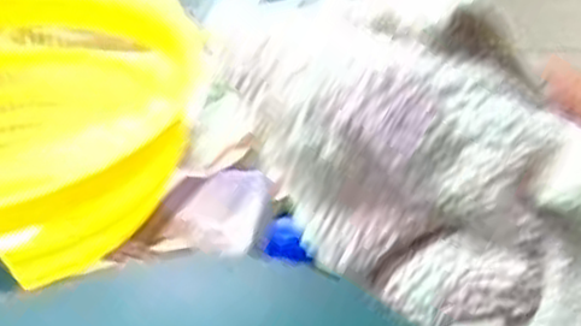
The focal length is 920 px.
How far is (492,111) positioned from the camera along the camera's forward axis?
0.284 metres

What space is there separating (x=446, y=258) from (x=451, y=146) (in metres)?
0.051

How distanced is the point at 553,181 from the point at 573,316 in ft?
0.172

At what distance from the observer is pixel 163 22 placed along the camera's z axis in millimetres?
588

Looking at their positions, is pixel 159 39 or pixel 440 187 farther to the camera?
pixel 159 39

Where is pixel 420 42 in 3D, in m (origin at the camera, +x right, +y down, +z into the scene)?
(0.040, -0.038, 0.287)

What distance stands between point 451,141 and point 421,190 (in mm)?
24

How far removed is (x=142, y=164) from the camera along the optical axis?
1.565 feet

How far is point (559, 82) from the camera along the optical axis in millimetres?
327

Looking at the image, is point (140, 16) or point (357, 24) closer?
point (357, 24)

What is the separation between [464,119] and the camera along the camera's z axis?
285 mm

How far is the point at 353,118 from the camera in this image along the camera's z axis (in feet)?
0.962

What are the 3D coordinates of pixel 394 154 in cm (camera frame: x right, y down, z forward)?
(3.3, -0.3, 29.5)

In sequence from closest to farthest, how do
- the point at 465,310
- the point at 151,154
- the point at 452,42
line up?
the point at 452,42 < the point at 465,310 < the point at 151,154

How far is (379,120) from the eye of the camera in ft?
0.953

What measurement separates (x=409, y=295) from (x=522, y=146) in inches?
3.12

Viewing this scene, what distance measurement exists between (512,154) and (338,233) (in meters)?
0.079

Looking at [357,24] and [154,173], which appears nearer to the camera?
[357,24]

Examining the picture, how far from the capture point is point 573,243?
0.303 meters

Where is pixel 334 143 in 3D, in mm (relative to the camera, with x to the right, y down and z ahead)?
(14, -6, 302)

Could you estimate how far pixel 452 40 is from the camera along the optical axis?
0.925 feet

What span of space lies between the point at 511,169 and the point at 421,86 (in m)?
0.039

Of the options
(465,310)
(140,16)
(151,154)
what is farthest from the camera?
(140,16)
